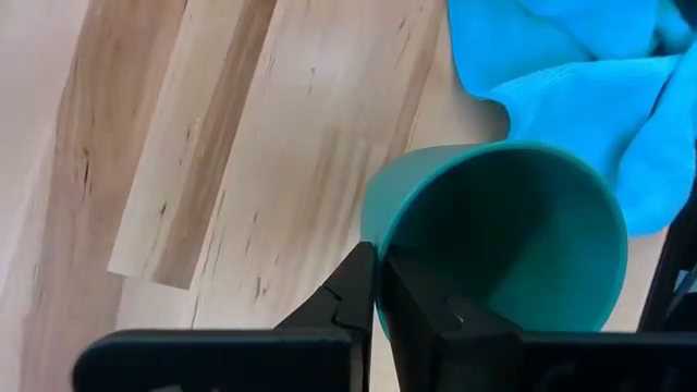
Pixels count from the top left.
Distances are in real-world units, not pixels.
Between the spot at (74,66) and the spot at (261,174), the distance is 11.1 cm.
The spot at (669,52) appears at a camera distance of 22.8 cm.
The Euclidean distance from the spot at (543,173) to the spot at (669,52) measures 18.7 cm.
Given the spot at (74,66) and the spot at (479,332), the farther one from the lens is the spot at (74,66).
